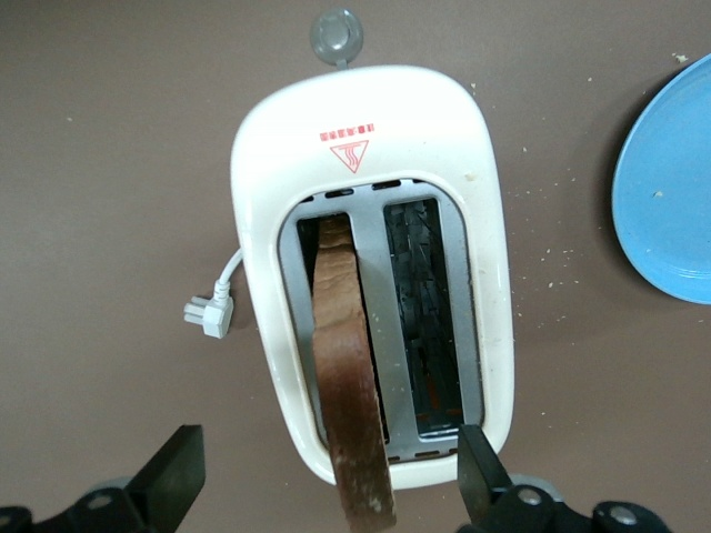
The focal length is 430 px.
Please indicate whether the gripper jaws are to the right or left of the blue plate at (672,189) in the image.
A. left B. right
A
To be at the white toaster at (367,123), must the blue plate at (672,189) go farther from the camera or closer to it?
A. closer B. farther
A
To withdraw sideways from the white toaster at (367,123), should the gripper move to the left or to the right?
A. left B. right
A
As seen in this image, should the gripper go down or up to line up with the blue plate at (672,189)?
A. down B. up
B
